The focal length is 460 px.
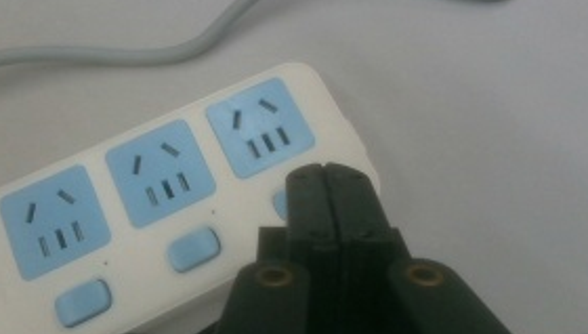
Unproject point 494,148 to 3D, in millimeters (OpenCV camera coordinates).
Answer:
(93, -9, 214)

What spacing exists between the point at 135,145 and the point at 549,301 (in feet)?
0.595

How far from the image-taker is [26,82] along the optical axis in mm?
215

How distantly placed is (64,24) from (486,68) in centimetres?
21.2

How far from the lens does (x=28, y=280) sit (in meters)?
0.158

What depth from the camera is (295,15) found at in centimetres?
23.3

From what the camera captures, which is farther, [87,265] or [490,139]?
[490,139]

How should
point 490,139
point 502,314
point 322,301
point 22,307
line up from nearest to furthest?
1. point 322,301
2. point 22,307
3. point 502,314
4. point 490,139

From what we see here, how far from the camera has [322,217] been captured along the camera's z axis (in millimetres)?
91

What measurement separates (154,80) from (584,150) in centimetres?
20.6

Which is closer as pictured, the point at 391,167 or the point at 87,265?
the point at 87,265

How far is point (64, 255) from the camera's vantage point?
0.161m

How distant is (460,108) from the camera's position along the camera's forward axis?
0.722 ft

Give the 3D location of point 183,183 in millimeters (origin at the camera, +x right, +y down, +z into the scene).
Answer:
(-42, 6, 172)

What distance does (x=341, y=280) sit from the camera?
0.270ft

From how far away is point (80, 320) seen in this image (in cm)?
15.4

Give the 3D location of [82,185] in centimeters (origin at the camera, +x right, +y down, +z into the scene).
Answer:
(-8.0, 0.7, 17.0)

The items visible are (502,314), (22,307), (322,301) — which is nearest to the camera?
(322,301)

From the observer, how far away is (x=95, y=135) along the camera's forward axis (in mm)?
208

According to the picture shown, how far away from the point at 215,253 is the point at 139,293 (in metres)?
0.030

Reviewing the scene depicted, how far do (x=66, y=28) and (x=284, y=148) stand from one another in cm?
13.5

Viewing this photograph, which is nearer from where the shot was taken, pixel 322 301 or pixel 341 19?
pixel 322 301

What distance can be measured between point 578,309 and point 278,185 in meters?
0.137
